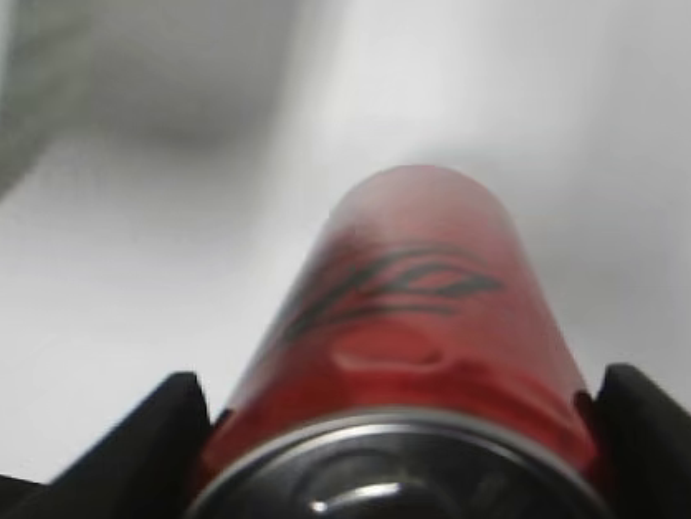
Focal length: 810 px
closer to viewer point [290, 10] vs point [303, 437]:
Point [303, 437].
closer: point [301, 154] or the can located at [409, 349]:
The can located at [409, 349].
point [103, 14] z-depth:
27.6 centimeters.
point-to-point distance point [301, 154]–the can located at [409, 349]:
19.5 centimeters.
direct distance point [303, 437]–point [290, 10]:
21.0 centimeters.
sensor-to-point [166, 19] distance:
27.4 centimeters.
